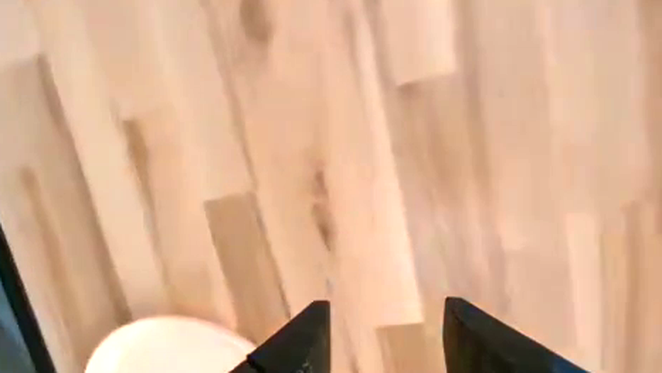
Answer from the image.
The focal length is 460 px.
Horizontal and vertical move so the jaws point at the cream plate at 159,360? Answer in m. 0.153 m to the left, 0.155 m down.
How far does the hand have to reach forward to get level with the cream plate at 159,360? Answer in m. 0.201 m.
